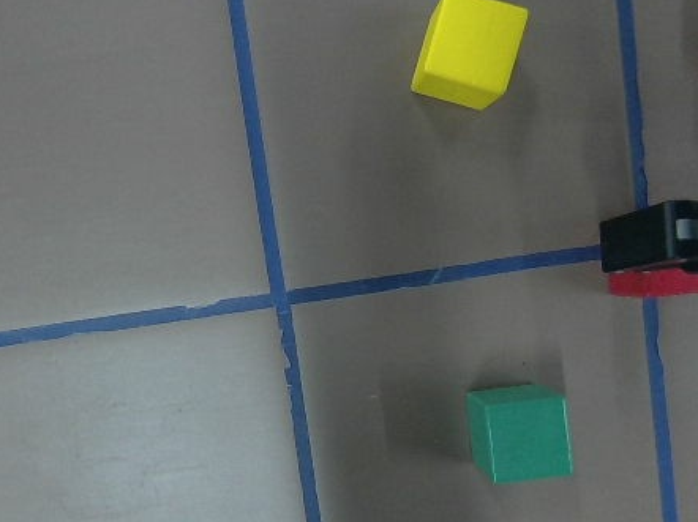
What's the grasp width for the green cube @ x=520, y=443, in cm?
6.0 cm

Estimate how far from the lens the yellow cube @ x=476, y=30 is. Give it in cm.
41.7 cm

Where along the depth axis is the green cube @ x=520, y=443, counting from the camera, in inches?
17.3 in

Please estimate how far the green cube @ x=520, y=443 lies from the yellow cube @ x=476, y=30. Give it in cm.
24.2 cm

